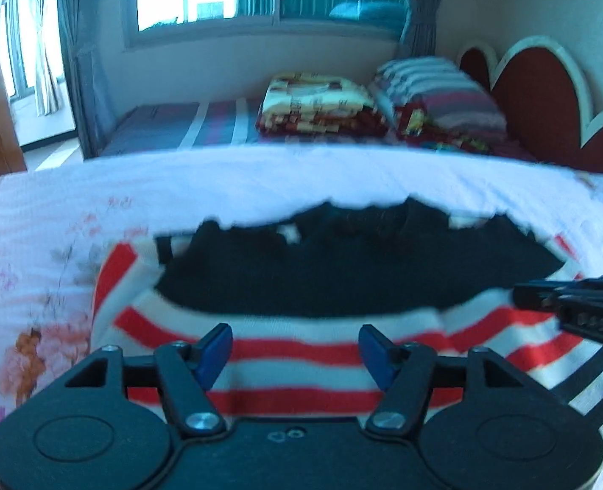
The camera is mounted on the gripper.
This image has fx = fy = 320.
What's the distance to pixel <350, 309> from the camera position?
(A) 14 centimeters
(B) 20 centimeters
(B) 20 centimeters

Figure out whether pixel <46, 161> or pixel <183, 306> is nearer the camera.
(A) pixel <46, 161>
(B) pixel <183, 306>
(B) pixel <183, 306>

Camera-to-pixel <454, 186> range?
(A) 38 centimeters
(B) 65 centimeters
(A) 38 centimeters

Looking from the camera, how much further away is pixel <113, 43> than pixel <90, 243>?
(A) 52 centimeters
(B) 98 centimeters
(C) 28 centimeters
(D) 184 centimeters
(B) 98 centimeters

